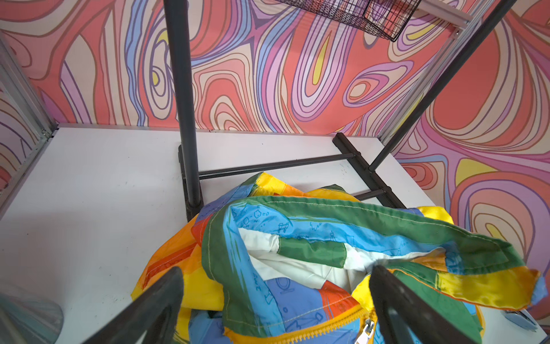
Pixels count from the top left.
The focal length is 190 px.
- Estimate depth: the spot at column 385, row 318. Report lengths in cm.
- 8.3 cm.
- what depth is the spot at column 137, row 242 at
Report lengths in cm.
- 36.8 cm.
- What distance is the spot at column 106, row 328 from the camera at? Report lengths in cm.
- 6.1 cm.
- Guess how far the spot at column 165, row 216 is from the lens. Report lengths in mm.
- 414 mm.
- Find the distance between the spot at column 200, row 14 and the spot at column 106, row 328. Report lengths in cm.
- 56.8 cm.
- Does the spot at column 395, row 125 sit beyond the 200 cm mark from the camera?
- No.
